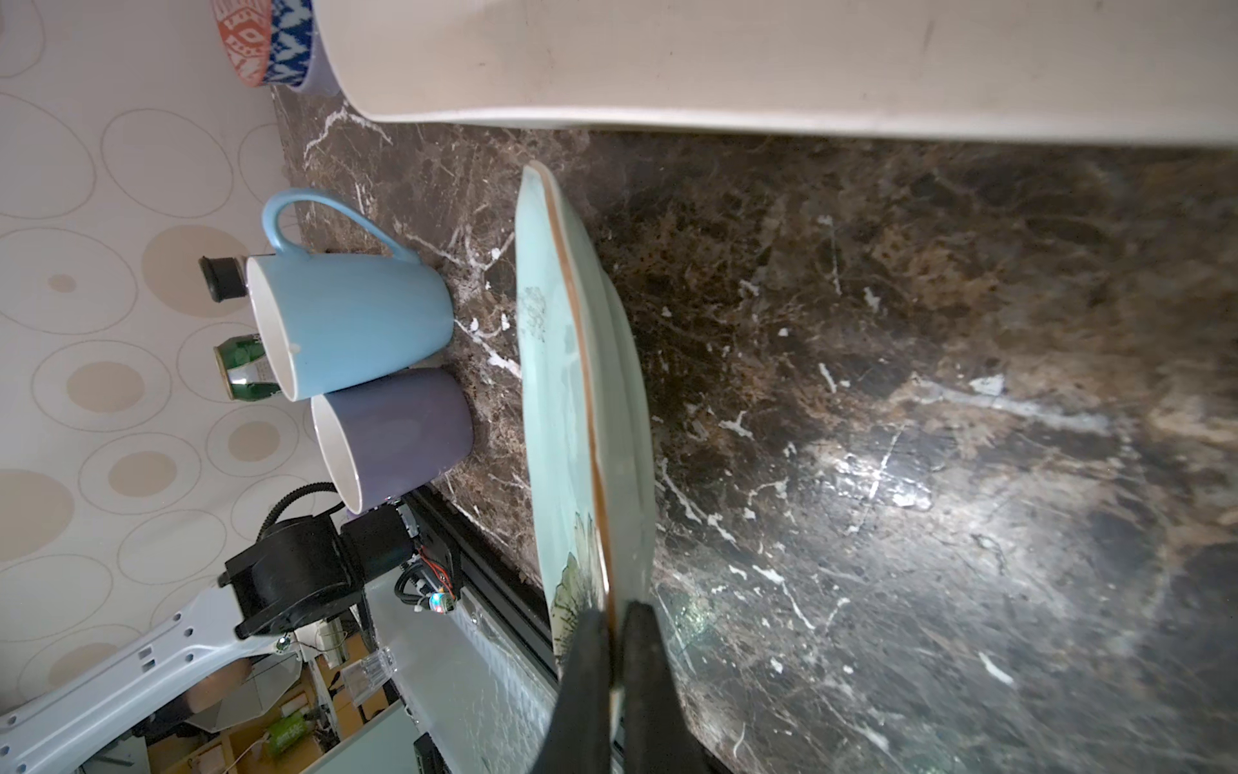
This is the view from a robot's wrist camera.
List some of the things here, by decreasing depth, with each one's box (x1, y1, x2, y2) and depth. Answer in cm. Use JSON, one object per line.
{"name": "green glass bottle", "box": [214, 333, 280, 402], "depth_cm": 43.6}
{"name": "light blue mug", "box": [246, 189, 453, 401], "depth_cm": 25.3}
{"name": "orange patterned cup", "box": [211, 0, 271, 86], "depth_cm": 24.9}
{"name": "blue patterned cup", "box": [262, 0, 315, 86], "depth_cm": 20.3}

